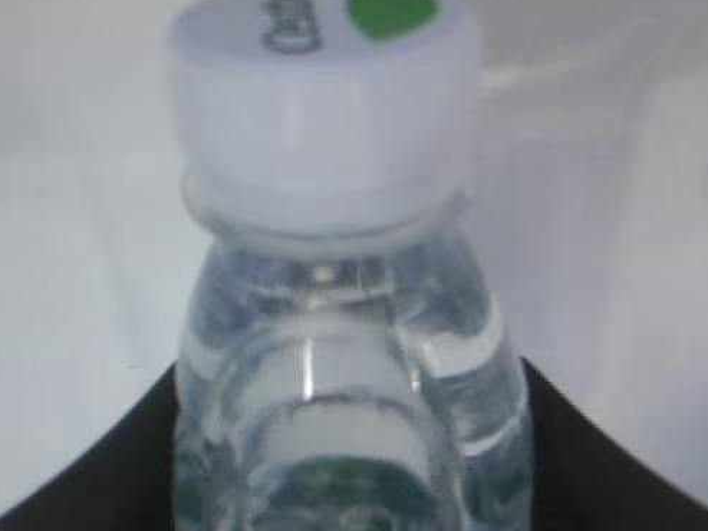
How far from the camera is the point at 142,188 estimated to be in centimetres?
22.4

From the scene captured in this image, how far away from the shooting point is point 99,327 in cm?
24.1

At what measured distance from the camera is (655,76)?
0.657 feet

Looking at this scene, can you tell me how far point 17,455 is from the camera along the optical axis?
26.1cm

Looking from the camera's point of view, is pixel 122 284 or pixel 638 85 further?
pixel 122 284

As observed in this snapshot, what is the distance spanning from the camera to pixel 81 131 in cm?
21.9

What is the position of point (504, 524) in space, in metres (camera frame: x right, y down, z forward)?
(0.022, 0.038, 0.108)

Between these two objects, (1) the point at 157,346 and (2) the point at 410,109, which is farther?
(1) the point at 157,346

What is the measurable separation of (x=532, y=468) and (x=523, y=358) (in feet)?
0.46

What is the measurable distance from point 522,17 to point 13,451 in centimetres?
22.8

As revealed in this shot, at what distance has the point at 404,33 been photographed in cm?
21.1

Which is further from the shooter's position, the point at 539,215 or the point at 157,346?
the point at 157,346

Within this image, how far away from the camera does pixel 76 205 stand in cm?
22.8

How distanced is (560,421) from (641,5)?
5.70 inches

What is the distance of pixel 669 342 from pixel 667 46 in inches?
3.57

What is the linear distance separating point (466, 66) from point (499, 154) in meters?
0.03

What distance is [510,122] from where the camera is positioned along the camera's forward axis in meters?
0.21

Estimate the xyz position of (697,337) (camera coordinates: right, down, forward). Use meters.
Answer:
(0.106, 0.022, 0.225)

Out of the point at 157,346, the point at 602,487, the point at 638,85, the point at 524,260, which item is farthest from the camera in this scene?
the point at 157,346

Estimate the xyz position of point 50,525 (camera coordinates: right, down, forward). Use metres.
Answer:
(-0.030, 0.026, 0.072)

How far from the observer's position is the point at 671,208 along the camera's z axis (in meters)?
0.21

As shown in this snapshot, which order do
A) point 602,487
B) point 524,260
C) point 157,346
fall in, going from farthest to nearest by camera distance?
point 157,346 > point 524,260 > point 602,487

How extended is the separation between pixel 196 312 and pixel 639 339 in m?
0.14
